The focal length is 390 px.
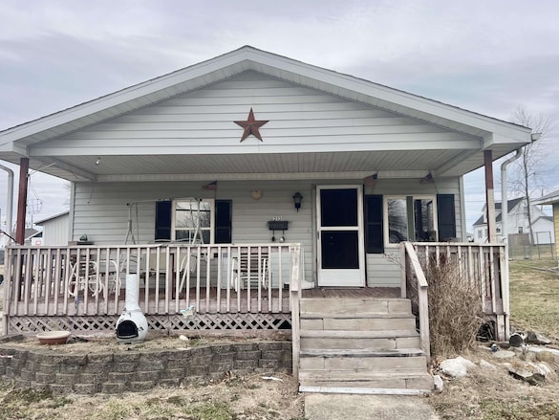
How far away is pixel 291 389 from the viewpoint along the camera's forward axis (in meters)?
3.81

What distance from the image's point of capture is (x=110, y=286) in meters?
6.63

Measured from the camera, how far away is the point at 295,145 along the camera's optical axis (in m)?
5.50

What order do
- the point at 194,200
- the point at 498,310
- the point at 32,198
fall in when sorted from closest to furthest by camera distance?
the point at 498,310 → the point at 194,200 → the point at 32,198

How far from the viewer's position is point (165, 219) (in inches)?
298

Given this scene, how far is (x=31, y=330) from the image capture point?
516 centimetres

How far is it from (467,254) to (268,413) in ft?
11.0

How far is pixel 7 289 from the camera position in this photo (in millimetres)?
5090

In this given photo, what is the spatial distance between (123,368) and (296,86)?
13.8 ft

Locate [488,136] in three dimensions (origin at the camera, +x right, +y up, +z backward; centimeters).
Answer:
(286, 101, -524)

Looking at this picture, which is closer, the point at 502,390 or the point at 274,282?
the point at 502,390

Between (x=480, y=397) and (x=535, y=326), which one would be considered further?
(x=535, y=326)

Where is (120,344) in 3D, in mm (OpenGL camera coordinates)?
(-1858, -1576, -4562)

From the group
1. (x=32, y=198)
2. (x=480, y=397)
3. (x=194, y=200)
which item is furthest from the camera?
(x=32, y=198)

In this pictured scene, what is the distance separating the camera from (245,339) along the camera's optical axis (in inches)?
189

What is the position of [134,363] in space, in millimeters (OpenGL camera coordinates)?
(-1469, -1545, -3944)

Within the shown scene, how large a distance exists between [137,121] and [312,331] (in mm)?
3829

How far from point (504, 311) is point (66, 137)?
650 centimetres

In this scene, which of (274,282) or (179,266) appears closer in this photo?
(179,266)

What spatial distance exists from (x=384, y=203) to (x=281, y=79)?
318 cm

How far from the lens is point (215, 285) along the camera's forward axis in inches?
294

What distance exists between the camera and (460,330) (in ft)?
14.6

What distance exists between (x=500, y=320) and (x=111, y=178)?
687 centimetres
